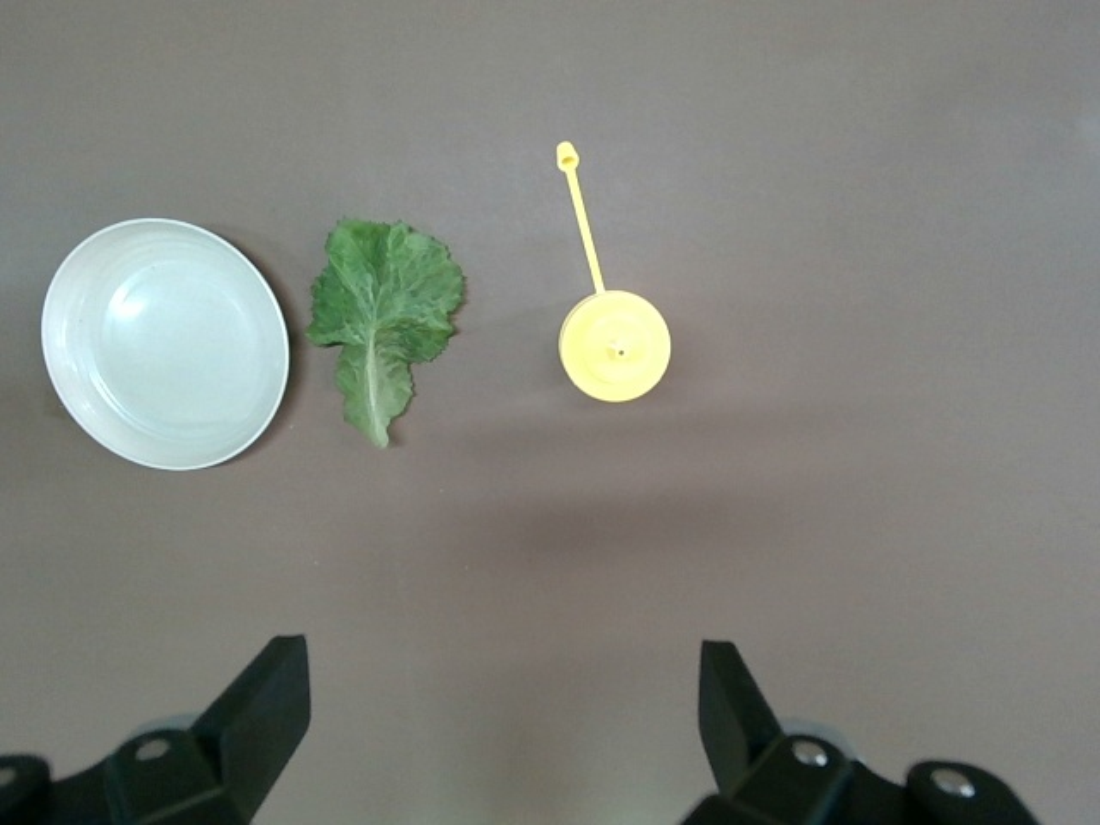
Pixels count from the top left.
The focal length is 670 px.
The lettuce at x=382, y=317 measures 111 millimetres across.
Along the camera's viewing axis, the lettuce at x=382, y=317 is 518 millimetres out.
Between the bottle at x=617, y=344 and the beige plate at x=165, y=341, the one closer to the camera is the bottle.
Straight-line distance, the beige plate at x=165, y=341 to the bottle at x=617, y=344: 397 millimetres.
